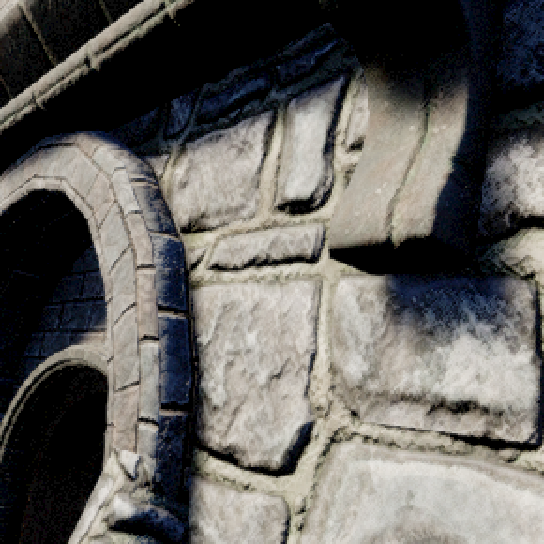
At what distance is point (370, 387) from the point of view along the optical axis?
1.44 m

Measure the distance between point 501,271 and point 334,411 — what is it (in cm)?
57

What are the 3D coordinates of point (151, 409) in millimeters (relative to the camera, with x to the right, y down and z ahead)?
(-368, 447, 1980)

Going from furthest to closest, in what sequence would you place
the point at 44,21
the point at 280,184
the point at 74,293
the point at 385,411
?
the point at 74,293
the point at 44,21
the point at 280,184
the point at 385,411

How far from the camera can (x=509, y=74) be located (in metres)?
1.36

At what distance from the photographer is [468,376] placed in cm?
123

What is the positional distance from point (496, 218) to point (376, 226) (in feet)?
0.88

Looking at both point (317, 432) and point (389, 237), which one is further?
point (317, 432)

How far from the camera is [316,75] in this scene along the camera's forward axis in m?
1.97

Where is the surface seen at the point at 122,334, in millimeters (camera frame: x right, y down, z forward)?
(-498, 233, 2226)

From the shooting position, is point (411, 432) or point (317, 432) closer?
point (411, 432)

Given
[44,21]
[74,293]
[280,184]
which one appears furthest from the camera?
[74,293]

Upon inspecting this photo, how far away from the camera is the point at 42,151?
3.46 metres

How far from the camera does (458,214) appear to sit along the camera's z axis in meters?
1.27

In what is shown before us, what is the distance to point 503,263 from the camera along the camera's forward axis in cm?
123

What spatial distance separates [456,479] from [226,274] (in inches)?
44.6

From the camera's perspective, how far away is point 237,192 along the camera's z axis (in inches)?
85.3

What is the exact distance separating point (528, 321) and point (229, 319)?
1076mm

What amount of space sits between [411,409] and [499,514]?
318 mm

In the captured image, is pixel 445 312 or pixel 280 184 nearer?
pixel 445 312

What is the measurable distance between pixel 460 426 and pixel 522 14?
0.96 m

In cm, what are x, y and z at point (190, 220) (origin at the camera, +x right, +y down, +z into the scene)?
(-28, -18, 238)

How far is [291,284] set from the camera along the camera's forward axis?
1.80 metres
